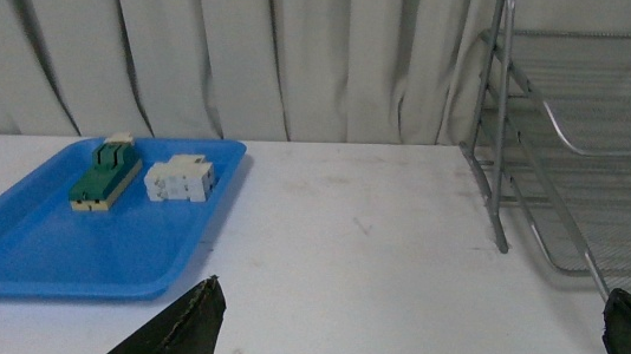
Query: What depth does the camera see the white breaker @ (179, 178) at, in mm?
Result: 596 millimeters
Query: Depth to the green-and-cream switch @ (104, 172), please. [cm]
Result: 61.5 centimeters
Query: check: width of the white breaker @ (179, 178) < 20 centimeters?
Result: Yes
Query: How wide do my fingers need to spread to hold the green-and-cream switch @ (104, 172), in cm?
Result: 5.8 centimeters
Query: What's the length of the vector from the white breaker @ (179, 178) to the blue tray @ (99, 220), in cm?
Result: 10.4 centimeters
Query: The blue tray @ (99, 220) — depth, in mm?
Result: 571 millimeters
